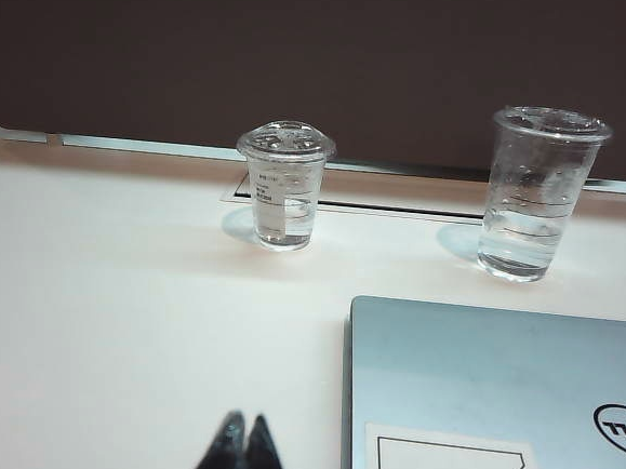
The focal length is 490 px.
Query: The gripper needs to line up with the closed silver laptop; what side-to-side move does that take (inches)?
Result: right: 5.1 inches
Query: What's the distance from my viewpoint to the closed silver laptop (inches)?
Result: about 12.0 inches
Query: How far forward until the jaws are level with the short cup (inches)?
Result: about 14.2 inches
